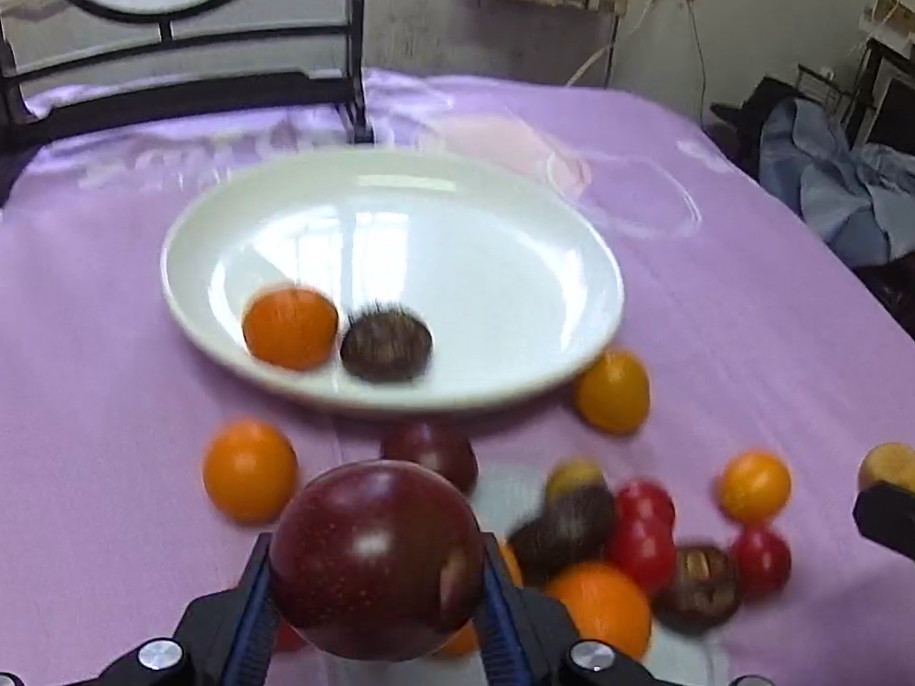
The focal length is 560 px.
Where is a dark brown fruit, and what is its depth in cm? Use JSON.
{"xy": [380, 545], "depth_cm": 9.1}
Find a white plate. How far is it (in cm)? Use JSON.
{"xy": [511, 281], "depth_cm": 32.6}
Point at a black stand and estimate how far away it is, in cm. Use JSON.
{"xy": [18, 133], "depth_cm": 42.1}
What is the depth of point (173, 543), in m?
0.210
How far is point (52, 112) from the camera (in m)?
0.422
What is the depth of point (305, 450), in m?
0.243
